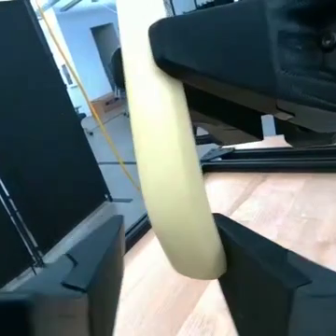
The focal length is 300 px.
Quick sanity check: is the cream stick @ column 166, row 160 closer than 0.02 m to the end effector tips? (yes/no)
No

